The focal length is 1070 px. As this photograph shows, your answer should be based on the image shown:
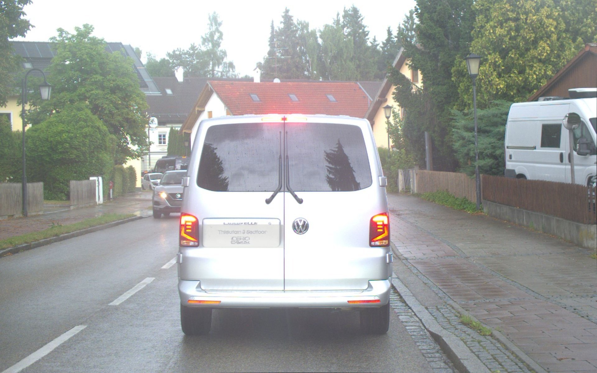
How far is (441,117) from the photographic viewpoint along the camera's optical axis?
3625 cm

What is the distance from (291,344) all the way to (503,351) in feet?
5.56

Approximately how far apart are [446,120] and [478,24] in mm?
3553

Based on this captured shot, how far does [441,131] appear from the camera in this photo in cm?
3617

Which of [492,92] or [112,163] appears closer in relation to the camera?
[492,92]

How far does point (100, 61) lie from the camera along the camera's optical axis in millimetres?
55354

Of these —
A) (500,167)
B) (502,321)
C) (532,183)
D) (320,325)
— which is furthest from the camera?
(500,167)

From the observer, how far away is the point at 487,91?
30.9m

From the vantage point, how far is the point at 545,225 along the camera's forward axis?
21.5m

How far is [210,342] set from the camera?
28.7ft

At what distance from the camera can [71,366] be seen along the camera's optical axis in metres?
8.37

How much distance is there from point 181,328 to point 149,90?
174 ft

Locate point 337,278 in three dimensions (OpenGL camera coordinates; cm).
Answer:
(34, -78, -869)

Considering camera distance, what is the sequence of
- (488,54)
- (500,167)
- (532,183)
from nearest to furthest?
(532,183) < (500,167) < (488,54)

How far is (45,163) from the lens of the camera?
52.5 metres

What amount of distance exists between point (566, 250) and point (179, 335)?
10402 millimetres

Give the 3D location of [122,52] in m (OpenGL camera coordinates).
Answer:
(-9.57, 7.11, -58.51)

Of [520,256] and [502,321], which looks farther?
[520,256]

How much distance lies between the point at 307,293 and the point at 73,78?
49.0 metres

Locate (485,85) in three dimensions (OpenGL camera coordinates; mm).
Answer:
(5472, 2805, -30827)

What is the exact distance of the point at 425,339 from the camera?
28.3 ft

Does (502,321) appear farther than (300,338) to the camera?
Yes

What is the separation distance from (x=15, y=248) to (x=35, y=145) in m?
29.8
